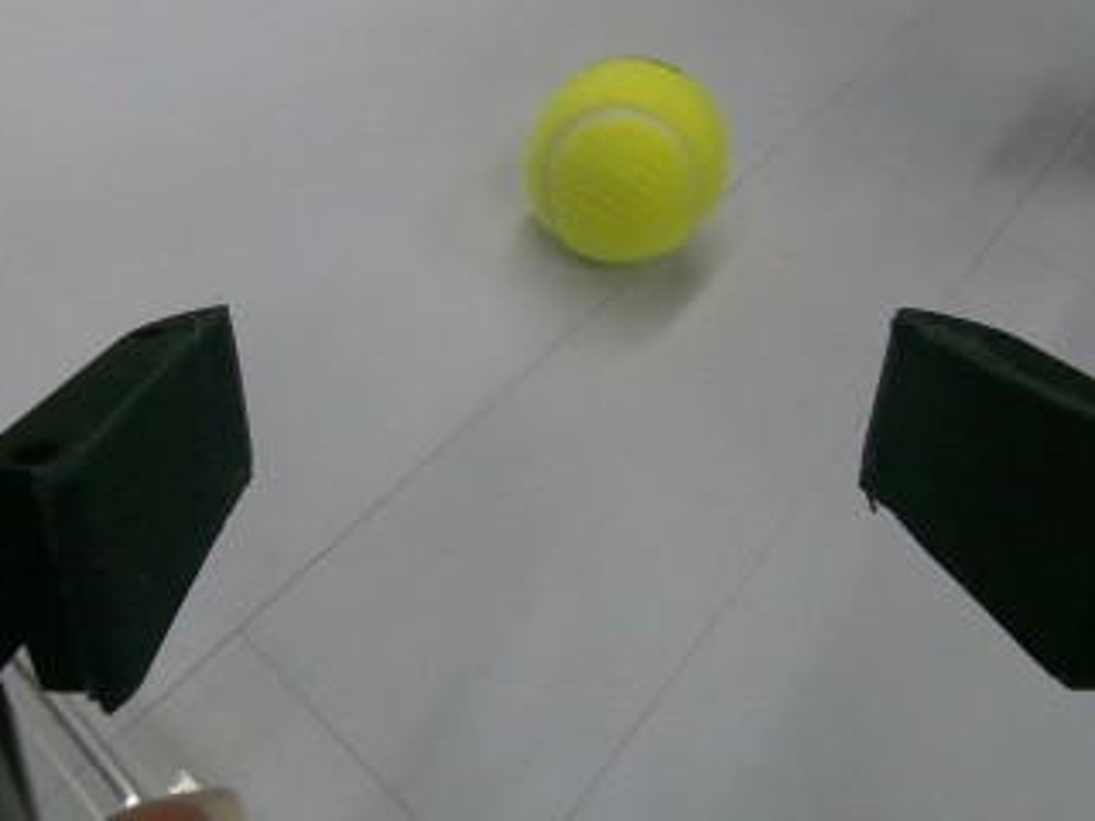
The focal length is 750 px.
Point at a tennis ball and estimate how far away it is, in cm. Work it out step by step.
Location: (627, 138)
Edges: (555, 231), (700, 86)
Apparent size = √((700 - 555)² + (231 - 86)²) = 205 px
Physical size ≈ 6.3 cm
Depth = focal length × physical size / apparent size = 750 × 6.3 / 205 = 23.0 cm
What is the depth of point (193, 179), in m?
0.273
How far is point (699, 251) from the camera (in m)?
0.280
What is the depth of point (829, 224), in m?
0.296
